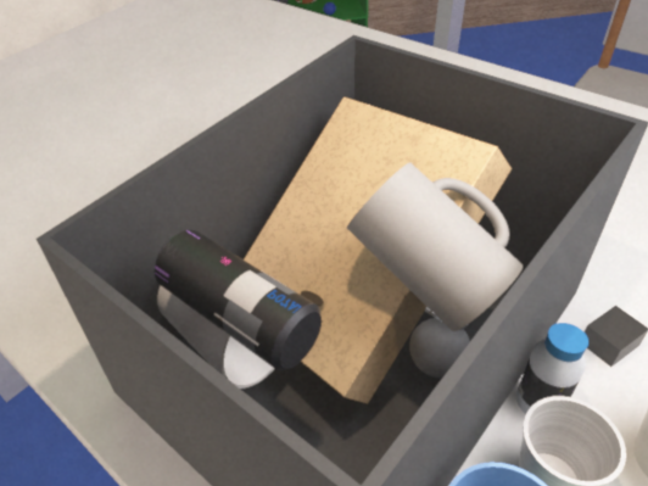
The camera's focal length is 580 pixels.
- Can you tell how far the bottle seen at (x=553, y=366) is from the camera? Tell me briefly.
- Looks like 49.9 cm.
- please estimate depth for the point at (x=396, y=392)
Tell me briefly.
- 56.8 cm from the camera.
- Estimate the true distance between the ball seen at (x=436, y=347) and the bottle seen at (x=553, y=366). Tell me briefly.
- About 9.7 cm apart.
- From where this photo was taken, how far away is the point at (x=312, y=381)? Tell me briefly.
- About 57.7 cm.
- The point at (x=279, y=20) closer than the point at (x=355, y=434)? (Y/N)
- N
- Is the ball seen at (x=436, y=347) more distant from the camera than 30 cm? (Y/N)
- Y
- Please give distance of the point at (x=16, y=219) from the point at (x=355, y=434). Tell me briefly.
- approx 54.3 cm
